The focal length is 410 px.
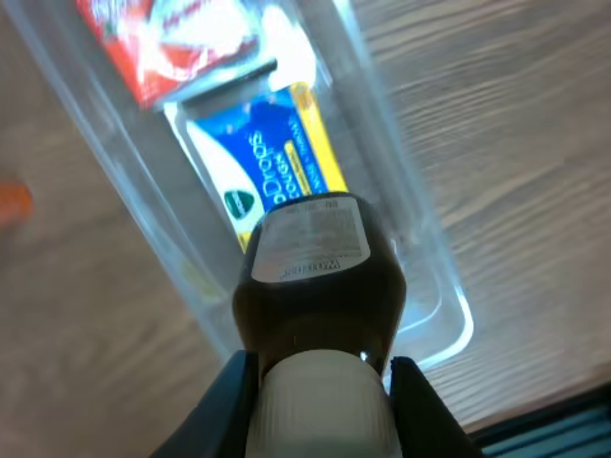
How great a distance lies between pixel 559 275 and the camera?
0.32 m

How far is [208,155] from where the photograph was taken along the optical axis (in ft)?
0.84

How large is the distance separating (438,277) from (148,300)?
22.4 centimetres

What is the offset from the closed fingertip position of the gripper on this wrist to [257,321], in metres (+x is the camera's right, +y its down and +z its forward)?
(-0.015, -0.010, 0.014)

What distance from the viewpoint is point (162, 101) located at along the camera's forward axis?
0.22m

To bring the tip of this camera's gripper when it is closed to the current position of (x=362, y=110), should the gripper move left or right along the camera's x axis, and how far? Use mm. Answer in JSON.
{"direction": "right", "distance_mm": 36}

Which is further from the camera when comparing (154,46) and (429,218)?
(429,218)

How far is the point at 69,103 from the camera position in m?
0.28

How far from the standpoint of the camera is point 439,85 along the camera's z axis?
28.0 centimetres

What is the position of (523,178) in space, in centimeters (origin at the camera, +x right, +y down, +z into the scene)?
(16.1, -3.7, 29.7)

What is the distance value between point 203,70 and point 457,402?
0.32 meters

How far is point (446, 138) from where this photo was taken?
289 mm

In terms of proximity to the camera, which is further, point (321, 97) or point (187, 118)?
point (321, 97)

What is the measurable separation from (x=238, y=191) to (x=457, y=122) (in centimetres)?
15.9

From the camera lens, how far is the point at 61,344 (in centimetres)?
33.0

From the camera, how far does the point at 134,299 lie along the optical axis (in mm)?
320

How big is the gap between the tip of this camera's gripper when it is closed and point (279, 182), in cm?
17.7

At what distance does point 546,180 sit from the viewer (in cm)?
29.8

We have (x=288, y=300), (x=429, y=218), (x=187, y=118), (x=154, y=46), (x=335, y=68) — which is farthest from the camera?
(x=429, y=218)

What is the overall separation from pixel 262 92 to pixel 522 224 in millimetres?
214

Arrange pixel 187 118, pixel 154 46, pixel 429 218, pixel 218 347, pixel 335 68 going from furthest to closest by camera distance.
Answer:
pixel 218 347 → pixel 429 218 → pixel 335 68 → pixel 187 118 → pixel 154 46

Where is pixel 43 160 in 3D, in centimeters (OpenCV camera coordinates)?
(-18.1, -4.7, 29.2)

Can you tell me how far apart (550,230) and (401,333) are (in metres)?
0.14

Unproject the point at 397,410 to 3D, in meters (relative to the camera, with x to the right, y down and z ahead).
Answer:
(0.017, 0.034, 0.077)

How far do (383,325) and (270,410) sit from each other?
1.60 inches

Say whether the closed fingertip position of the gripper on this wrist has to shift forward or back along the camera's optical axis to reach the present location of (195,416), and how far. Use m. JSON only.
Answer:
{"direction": "back", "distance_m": 0.030}
